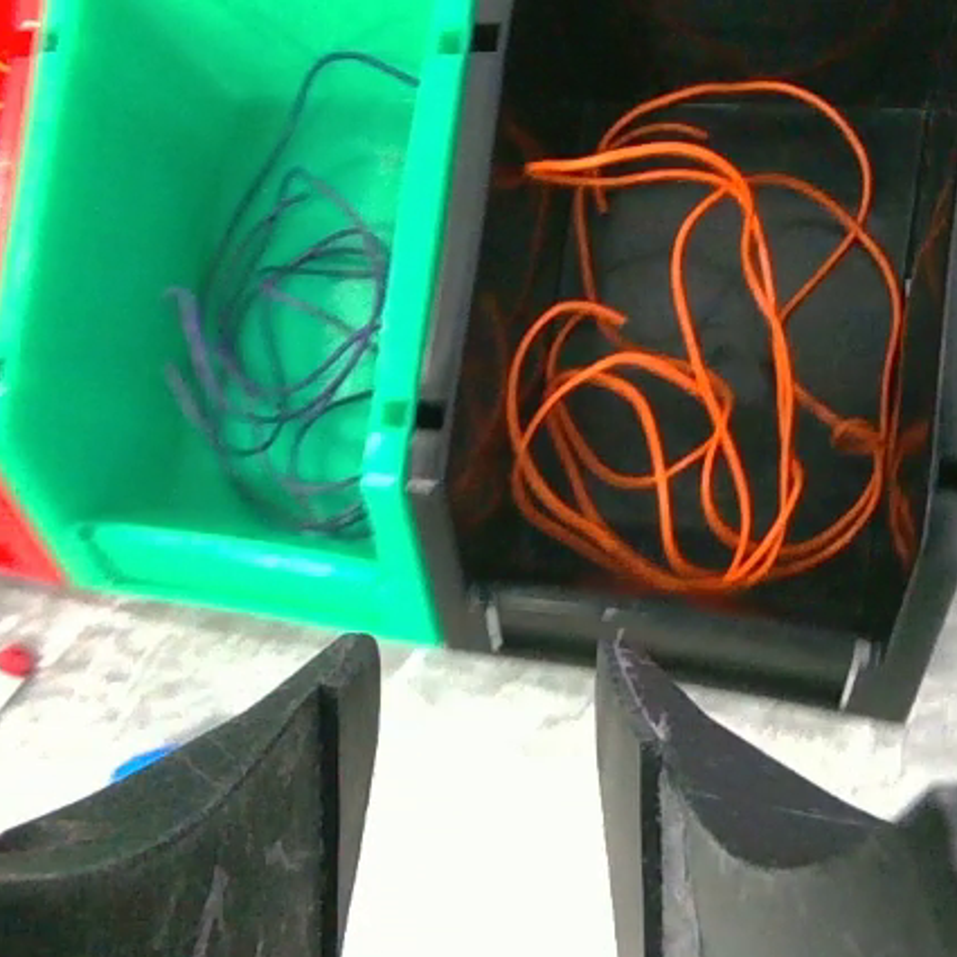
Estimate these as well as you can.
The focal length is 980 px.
the black bin at <820, 636> lateral displacement: right 7.7 centimetres
the black bin at <820, 636> camera range: 23.4 centimetres
